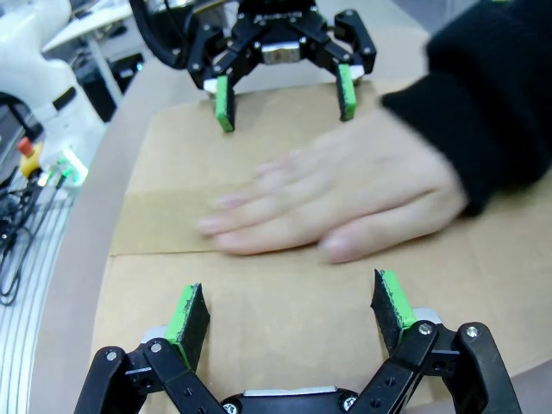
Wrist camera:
The surface at (x=326, y=95) lies at roughly 23.9 centimetres from the camera.
From the viewpoint of this photo, the surface at (x=136, y=304) is 15.7 centimetres away.
Relative to the camera, the surface at (x=388, y=209) sits at a depth of 15.8 centimetres.
The range from the camera to the surface at (x=376, y=134) is 17.0 centimetres.
From the camera's viewpoint, the closer of the surface at (x=228, y=100) and the surface at (x=271, y=373) is the surface at (x=271, y=373).
The camera sees the surface at (x=459, y=260) at a depth of 14.9 centimetres.
A straight line from the surface at (x=136, y=304) to the surface at (x=376, y=134) would be 16.6 centimetres long.
